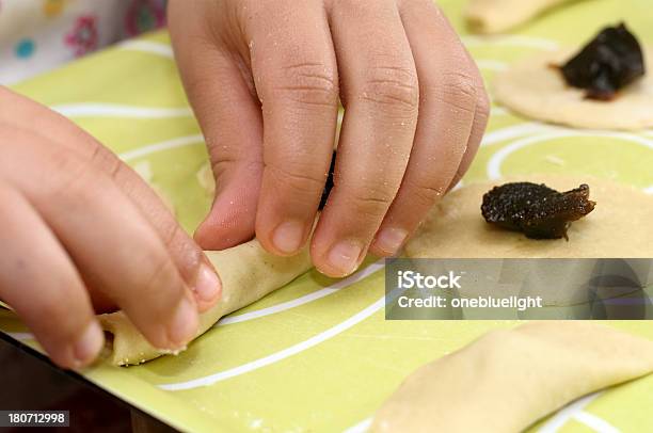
- Less than 20 centimeters from the camera: is that where the raw dough at x=237, y=293 is? Return JSON.
- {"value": false}
- Let me check the distance from the dark prune filling at x=536, y=208 to the raw dough at x=237, y=293. [cm] Return JSON.
- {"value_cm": 8.7}
- More than 15 centimeters between the camera and the dark prune filling at x=536, y=208? Return JSON.
- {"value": true}
